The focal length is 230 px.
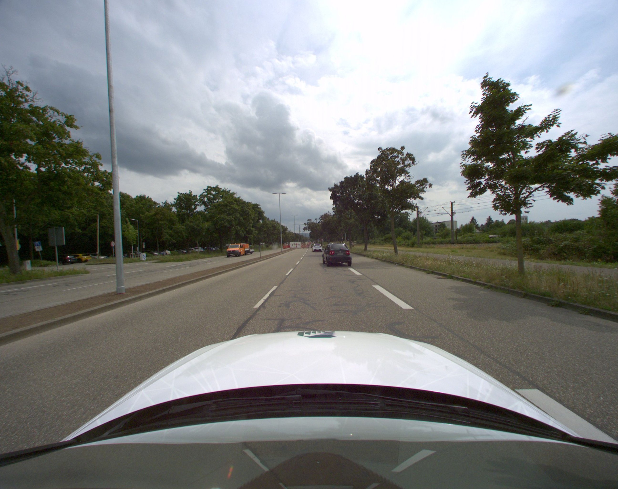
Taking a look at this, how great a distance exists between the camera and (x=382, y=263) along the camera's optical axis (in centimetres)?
1693

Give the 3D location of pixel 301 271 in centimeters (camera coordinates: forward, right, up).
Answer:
(1296, -65, -155)

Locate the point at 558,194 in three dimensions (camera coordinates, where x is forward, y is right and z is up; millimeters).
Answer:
(7184, 7630, 1500)

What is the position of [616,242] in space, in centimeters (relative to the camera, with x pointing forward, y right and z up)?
(1489, 1955, 4)

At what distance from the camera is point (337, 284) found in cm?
869

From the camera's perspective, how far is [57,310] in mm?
5067

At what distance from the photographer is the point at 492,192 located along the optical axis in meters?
8.37

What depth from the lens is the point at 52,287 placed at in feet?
33.8

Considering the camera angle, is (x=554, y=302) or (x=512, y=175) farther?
(x=512, y=175)

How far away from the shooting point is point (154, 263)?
27560 millimetres

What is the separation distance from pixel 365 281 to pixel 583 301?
5.63 meters

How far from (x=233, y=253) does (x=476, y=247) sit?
33531 millimetres

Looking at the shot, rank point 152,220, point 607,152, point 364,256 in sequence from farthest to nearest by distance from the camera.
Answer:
1. point 152,220
2. point 364,256
3. point 607,152

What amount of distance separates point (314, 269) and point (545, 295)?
9.62 metres

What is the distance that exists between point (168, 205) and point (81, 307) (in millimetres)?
53757

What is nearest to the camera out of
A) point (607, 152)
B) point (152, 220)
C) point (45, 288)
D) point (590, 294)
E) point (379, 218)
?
point (590, 294)

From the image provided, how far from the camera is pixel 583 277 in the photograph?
6.33 m

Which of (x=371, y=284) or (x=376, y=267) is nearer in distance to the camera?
(x=371, y=284)

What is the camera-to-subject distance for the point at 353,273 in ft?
38.7

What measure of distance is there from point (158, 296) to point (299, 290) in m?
4.25

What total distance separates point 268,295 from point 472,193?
8.64 meters

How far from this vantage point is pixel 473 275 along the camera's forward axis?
28.6ft
